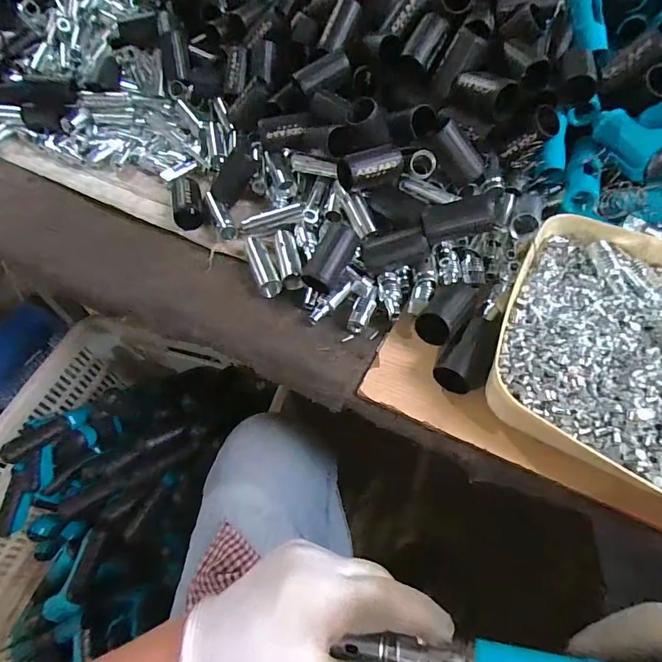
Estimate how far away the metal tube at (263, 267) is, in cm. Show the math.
Endpoints: (249, 237), (274, 297)
Actual size ≈ 7.0 cm
Size in pixels = √((274 − 249)² + (297 − 237)²) = 65 px
Focal length ≈ 430 px
Distance from the camera = focal length × actual size ÷ size in pixels = 430 × 7.0 ÷ 65 = 46.3 cm
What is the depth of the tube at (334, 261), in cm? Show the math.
Endpoints: (350, 225), (311, 288)
Actual size ≈ 7.1 cm
Size in pixels = √((350 − 311)² + (288 − 225)²) = 74 px
Distance from the camera = focal length × actual size ÷ size in pixels = 430 × 7.1 ÷ 74 = 41.3 cm
